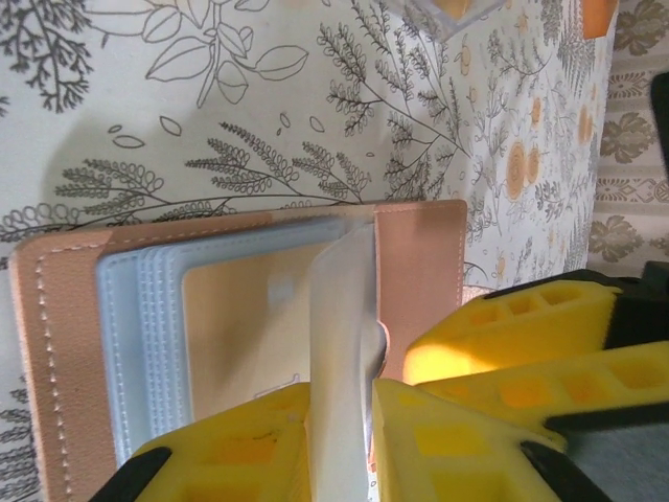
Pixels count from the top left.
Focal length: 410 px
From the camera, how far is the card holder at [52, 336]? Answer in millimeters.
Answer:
~74 mm
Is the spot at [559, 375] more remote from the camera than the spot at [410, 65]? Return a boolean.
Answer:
False
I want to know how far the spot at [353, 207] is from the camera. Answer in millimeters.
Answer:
~135 mm
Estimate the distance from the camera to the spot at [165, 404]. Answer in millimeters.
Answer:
~87 mm
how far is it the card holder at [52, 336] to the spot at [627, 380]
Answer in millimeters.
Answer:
~117 mm
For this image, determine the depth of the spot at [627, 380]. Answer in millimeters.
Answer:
~87 mm
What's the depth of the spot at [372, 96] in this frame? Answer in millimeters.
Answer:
~145 mm
